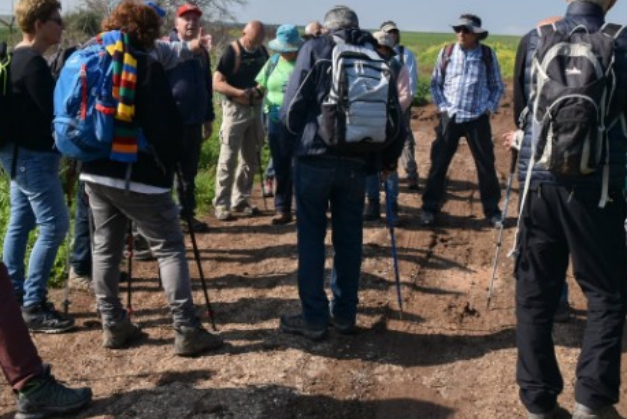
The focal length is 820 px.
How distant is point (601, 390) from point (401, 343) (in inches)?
61.6

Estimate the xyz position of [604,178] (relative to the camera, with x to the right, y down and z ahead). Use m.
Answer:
(1.38, -0.15, 3.86)

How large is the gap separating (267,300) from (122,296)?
3.71 ft

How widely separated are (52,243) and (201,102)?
1877 mm

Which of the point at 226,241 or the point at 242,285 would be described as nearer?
the point at 242,285

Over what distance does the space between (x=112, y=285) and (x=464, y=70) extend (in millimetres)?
4428

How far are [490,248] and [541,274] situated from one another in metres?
3.65

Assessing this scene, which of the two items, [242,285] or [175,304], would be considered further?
[242,285]

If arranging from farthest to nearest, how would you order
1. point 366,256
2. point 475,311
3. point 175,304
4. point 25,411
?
1. point 366,256
2. point 475,311
3. point 175,304
4. point 25,411

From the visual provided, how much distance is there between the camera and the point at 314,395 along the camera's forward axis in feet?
14.8

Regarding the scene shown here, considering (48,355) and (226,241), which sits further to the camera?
(226,241)

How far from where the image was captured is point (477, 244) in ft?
25.6

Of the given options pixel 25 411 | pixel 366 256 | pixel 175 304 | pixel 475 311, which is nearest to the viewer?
pixel 25 411

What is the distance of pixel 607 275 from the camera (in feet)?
12.9

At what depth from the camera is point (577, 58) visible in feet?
12.5

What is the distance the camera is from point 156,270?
694 centimetres

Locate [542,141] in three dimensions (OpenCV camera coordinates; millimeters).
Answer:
(1101, -327, 3904)

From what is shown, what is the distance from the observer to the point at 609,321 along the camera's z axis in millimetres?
3975

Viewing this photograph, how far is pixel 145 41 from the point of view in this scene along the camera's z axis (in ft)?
15.4

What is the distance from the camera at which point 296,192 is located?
5170 millimetres

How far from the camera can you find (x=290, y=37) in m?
7.81

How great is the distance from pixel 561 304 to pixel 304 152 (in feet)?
7.15

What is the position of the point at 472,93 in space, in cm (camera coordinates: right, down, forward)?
(158, -115, 802)
